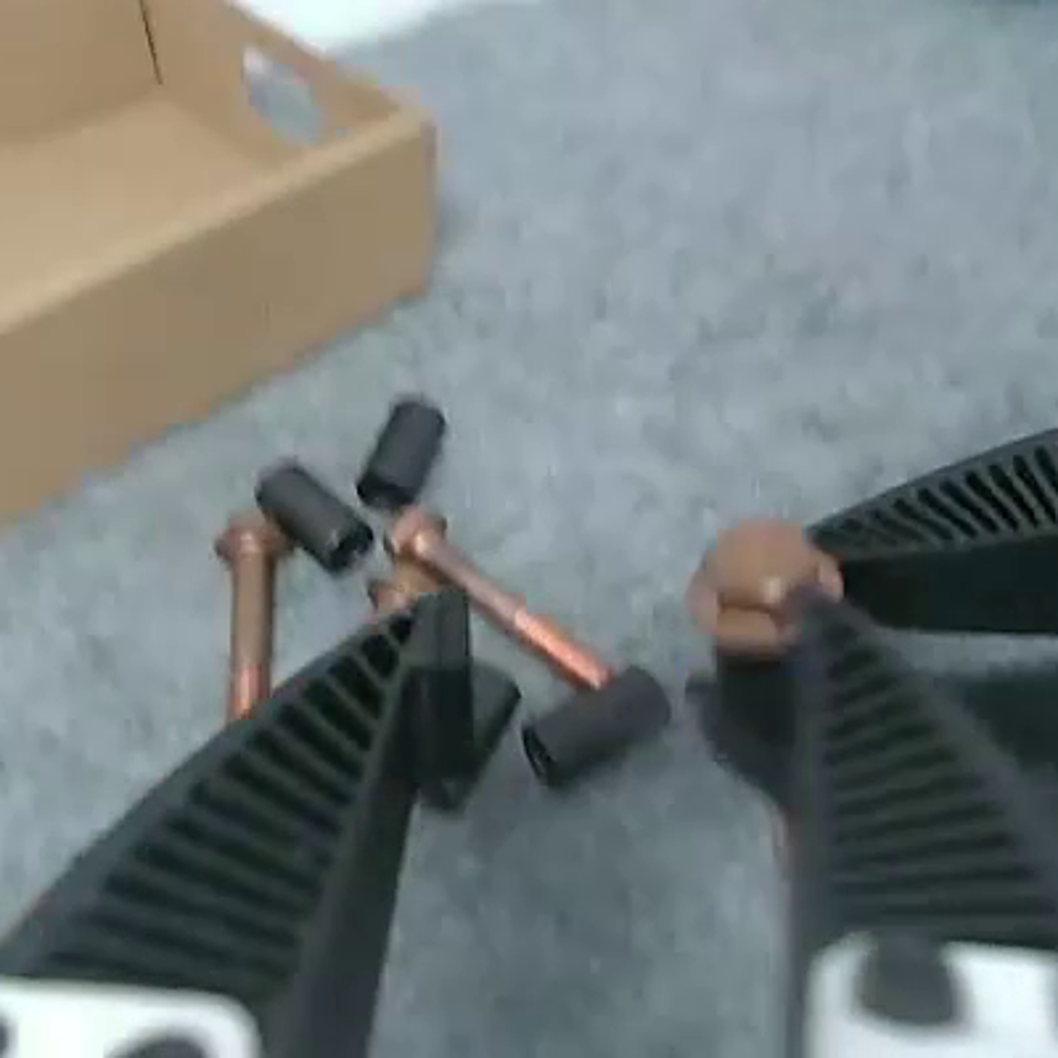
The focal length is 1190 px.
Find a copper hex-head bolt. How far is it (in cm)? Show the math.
Pixel: (763, 556)
Edges: (709, 633), (807, 539)
Apparent size = sqrt((807 - 709)^2 + (633 - 539)^2) = 136 px
True size: about 1.9 cm
Depth = focal length * true size / apparent size = 1190 * 1.9 / 136 = 16.6 cm
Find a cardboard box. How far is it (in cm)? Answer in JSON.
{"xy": [33, 210], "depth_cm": 45.1}
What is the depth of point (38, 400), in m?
0.32
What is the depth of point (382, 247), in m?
0.39
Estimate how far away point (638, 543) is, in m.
0.35
